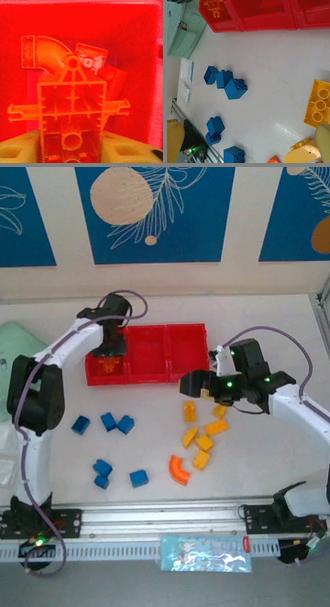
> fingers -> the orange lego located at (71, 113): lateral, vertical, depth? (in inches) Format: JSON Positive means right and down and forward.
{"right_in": 0.0, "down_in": -1.1, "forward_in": -0.4}
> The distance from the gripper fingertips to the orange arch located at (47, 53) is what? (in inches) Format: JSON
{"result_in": 3.0}
